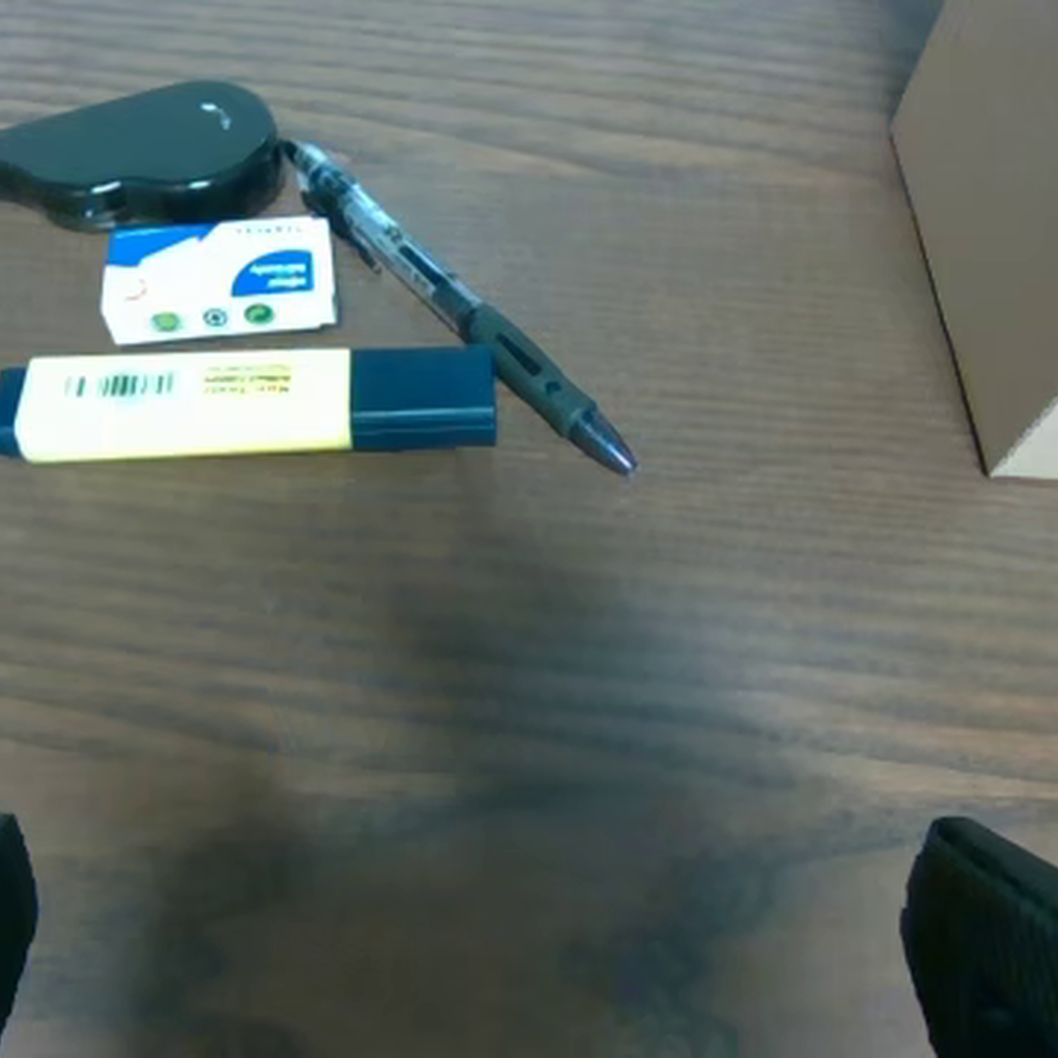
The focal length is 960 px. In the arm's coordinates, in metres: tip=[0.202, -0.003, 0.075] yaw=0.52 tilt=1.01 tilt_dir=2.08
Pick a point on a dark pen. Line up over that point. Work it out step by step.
Dark pen: at (456, 295)
Where the gripper would land: (441, 980)
Error right in the image ≈ 0.000 m
Error up in the image ≈ 0.158 m
Image right, in the arm's axes = (cos(yaw), sin(yaw)) = (cos(0.52), sin(0.52)) = (0.868, 0.497)
Image up, in the arm's axes = (-sin(yaw), cos(yaw)) = (-0.497, 0.868)
Move = error right · image right + error up · image up = 0.000 · (0.868, 0.497) + 0.158 · (-0.497, 0.868) = (-0.079, 0.137) m
New position = tip + move = (0.202, -0.003) + (-0.079, 0.137) = (0.123, 0.134) m
Length of the move = √((-0.079)² + 0.137²) = 0.158 m
Lined up to begin with (within 0.02 m)? 0.158 ≥ 0.02, so no
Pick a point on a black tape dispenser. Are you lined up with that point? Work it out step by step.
Black tape dispenser: at (130, 148)
Where the gripper would land: (441, 980)
Error right in the image ≈ -0.089 m
Error up in the image ≈ 0.199 m
Image right, in the arm's axes = (cos(yaw), sin(yaw)) = (cos(0.52), sin(0.52)) = (0.868, 0.497)
Image up, in the arm's axes = (-sin(yaw), cos(yaw)) = (-0.497, 0.868)
Move = error right · image right + error up · image up = -0.089 · (0.868, 0.497) + 0.199 · (-0.497, 0.868) = (-0.176, 0.128) m
New position = tip + move = (0.202, -0.003) + (-0.176, 0.128) = (0.026, 0.125) m
Length of the move = √((-0.176)² + 0.128²) = 0.218 m
Lined up (within 0.02 m)? 0.218 ≥ 0.02, so no
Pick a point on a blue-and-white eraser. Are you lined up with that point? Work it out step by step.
Blue-and-white eraser: at (213, 280)
Where the gripper would land: (441, 980)
Error right in the image ≈ -0.060 m
Error up in the image ≈ 0.153 m
Image right, in the arm's axes = (cos(yaw), sin(yaw)) = (cos(0.52), sin(0.52)) = (0.868, 0.497)
Image up, in the arm's axes = (-sin(yaw), cos(yaw)) = (-0.497, 0.868)
Move = error right · image right + error up · image up = -0.060 · (0.868, 0.497) + 0.153 · (-0.497, 0.868) = (-0.128, 0.103) m
New position = tip + move = (0.202, -0.003) + (-0.128, 0.103) = (0.074, 0.100) m
Length of the move = √((-0.128)² + 0.103²) = 0.164 m
Lined up (within 0.02 m)? 0.164 ≥ 0.02, so no
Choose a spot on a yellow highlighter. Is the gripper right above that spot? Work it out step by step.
Yellow highlighter: at (236, 404)
Where the gripper would land: (441, 980)
Error right in the image ≈ -0.049 m
Error up in the image ≈ 0.116 m
Image right, in the arm's axes = (cos(yaw), sin(yaw)) = (cos(0.52), sin(0.52)) = (0.868, 0.497)
Image up, in the arm's axes = (-sin(yaw), cos(yaw)) = (-0.497, 0.868)
Move = error right · image right + error up · image up = -0.049 · (0.868, 0.497) + 0.116 · (-0.497, 0.868) = (-0.100, 0.076) m
New position = tip + move = (0.202, -0.003) + (-0.100, 0.076) = (0.102, 0.073) m
Length of the move = √((-0.100)² + 0.076²) = 0.126 m
Lined up (within 0.02 m)? 0.126 ≥ 0.02, so no
